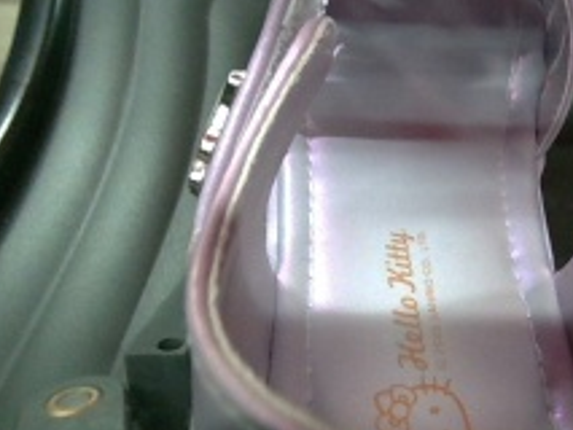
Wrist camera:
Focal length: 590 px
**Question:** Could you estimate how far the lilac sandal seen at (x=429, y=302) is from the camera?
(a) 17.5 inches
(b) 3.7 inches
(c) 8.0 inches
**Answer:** (b) 3.7 inches

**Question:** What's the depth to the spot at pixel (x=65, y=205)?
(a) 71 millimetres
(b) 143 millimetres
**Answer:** (b) 143 millimetres

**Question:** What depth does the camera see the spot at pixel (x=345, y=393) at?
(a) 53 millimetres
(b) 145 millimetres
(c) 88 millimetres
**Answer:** (c) 88 millimetres

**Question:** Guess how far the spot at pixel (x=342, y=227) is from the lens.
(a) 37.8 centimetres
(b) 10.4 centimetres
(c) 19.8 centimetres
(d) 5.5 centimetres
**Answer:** (b) 10.4 centimetres

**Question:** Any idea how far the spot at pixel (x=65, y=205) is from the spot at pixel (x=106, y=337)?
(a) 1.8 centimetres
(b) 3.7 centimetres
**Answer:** (b) 3.7 centimetres

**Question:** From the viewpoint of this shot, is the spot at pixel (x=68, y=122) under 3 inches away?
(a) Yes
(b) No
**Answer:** (b) No

